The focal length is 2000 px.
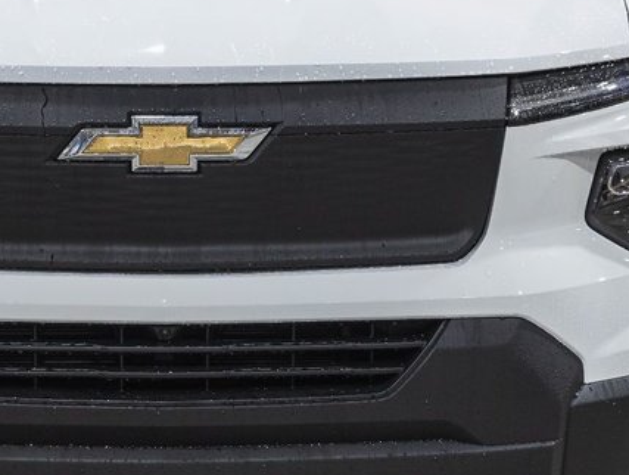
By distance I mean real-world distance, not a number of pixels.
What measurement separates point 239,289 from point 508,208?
1.29 ft

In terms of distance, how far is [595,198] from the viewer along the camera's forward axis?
2825 millimetres

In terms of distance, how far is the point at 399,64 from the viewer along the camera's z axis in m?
2.74

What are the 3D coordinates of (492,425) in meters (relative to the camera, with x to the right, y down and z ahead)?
(0.24, 0.25, 2.73)

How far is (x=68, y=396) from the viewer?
2.68m

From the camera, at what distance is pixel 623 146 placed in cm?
283

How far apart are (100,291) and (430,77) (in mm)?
535

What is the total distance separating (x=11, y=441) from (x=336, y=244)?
51 centimetres

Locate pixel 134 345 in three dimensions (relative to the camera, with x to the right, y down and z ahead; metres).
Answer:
(-0.24, 0.15, 2.68)

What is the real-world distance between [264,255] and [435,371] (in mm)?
275

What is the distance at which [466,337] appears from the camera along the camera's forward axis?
8.91ft

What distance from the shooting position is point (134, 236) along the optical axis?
2.69 meters

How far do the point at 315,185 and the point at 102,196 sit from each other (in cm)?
29

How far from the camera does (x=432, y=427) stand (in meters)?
2.72

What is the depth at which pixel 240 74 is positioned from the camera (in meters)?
2.69

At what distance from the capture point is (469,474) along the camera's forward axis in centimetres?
274

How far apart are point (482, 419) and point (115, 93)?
66cm

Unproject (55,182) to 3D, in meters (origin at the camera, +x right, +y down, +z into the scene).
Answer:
(-0.35, -0.07, 2.68)
